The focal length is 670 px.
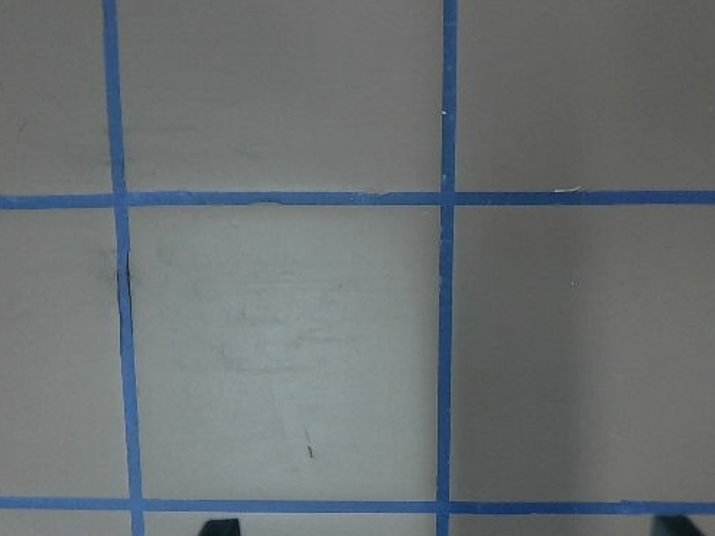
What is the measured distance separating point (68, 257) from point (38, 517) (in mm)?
211

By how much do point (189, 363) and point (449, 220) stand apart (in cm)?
22.4

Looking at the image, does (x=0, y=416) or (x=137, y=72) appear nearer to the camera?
(x=137, y=72)

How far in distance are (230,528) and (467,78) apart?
401mm

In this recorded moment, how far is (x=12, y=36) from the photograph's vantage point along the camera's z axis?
496 millimetres

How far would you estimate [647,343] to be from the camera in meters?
0.488

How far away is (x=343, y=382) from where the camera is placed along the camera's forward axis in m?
0.507

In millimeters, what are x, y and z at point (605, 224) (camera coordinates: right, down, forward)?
(181, -32, 480)

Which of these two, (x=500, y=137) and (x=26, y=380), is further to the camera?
(x=26, y=380)

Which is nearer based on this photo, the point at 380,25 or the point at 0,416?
the point at 380,25

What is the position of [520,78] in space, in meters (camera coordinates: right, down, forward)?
(0.116, -0.134, 0.474)

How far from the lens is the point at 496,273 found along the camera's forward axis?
490 mm

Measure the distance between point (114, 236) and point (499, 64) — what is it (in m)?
0.307

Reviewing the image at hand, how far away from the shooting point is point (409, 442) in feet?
1.669

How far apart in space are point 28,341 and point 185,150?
191 millimetres

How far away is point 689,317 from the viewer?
1.586 feet

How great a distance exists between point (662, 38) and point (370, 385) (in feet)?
1.070

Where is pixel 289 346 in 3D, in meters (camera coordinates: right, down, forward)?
(-0.051, 0.059, 0.507)

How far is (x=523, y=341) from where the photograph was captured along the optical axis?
1.621 ft

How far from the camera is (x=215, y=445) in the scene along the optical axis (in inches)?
20.47

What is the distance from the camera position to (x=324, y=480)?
0.517 metres
